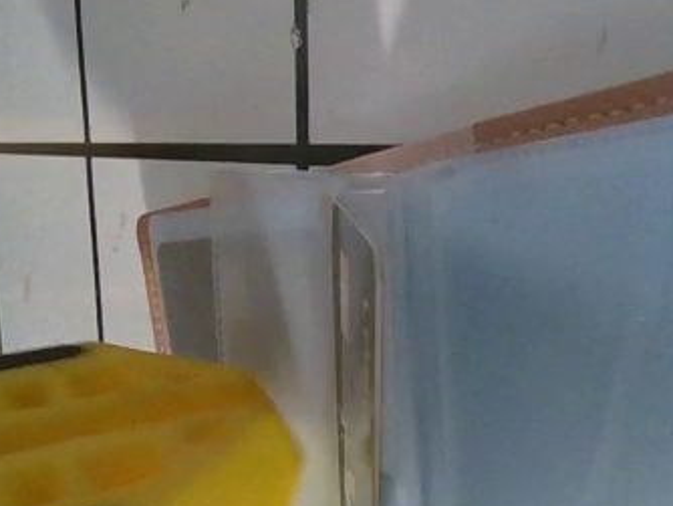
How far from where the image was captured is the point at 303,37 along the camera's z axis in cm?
14.9

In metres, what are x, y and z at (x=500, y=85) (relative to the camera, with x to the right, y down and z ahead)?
(0.023, -0.023, 0.115)

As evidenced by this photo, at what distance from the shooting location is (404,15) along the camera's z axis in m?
0.129

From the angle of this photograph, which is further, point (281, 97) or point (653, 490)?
point (281, 97)

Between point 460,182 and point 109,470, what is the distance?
67 mm

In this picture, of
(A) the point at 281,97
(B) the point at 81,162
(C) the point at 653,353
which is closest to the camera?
(C) the point at 653,353

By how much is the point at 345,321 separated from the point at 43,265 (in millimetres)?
168

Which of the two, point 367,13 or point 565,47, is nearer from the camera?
point 565,47

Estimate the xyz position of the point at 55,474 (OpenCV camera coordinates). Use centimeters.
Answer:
(-4.0, 3.2, 11.2)

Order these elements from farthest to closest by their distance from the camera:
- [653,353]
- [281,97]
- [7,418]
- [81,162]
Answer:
[81,162] > [281,97] > [7,418] > [653,353]

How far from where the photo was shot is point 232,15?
166mm

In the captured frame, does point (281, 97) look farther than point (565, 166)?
Yes

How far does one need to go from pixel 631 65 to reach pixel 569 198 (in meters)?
0.018

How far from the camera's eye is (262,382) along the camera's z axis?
0.151 meters

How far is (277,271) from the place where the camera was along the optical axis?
5.68 inches

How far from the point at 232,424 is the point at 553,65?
0.070 metres

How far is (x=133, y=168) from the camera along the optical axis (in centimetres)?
20.7

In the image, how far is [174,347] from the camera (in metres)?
0.183

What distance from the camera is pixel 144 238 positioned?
7.86 inches

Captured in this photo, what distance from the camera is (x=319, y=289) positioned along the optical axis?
0.443 feet

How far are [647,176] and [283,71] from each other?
79 millimetres

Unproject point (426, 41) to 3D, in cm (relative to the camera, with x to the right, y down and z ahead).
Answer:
(1.4, -3.2, 12.6)

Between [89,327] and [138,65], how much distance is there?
0.274 feet
